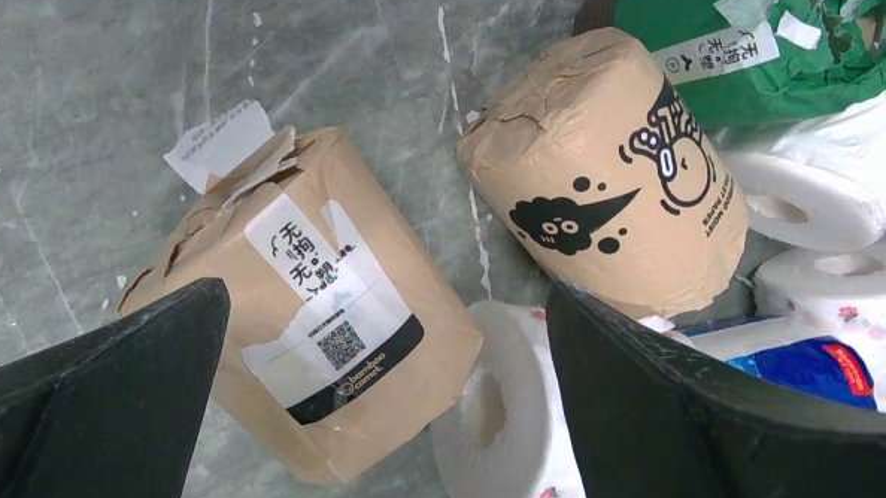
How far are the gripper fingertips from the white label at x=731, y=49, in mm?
206 millimetres
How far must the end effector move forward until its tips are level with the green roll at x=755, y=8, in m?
0.150 metres
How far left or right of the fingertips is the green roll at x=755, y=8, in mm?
Right by 146 millimetres
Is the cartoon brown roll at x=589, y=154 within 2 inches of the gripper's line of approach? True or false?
False
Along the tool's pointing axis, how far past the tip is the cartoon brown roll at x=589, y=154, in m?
0.106 metres
